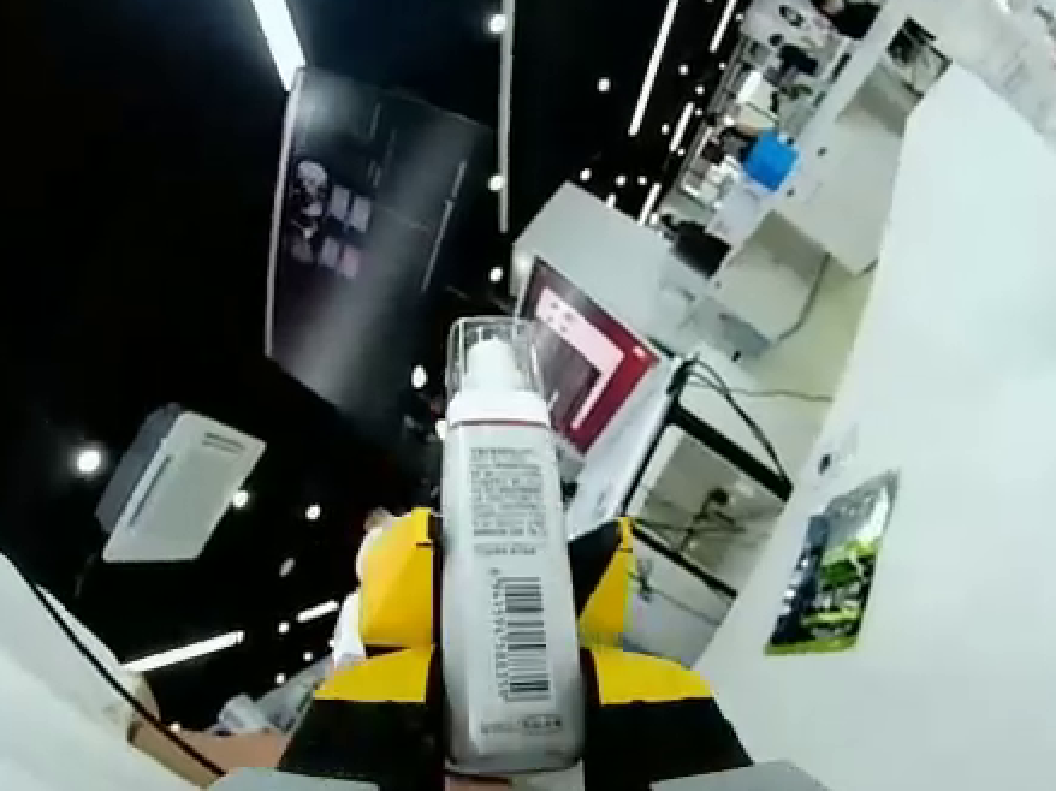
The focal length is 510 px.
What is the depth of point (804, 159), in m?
2.179
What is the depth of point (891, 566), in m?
0.275
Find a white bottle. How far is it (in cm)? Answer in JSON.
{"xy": [508, 561], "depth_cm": 10.9}
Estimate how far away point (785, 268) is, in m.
3.312
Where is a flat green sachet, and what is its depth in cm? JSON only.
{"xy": [833, 566], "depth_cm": 34.3}
